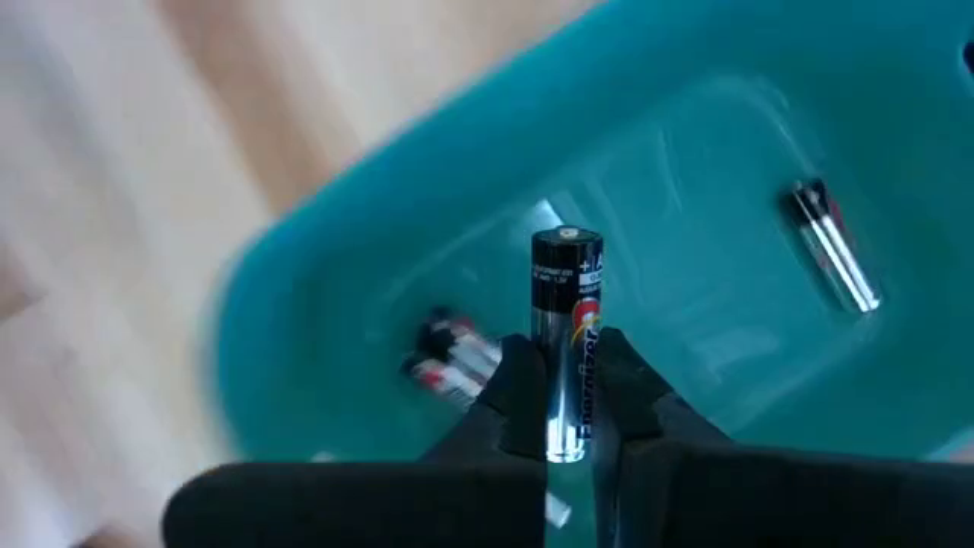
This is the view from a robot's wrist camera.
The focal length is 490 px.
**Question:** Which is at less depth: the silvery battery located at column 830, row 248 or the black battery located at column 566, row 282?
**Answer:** the black battery

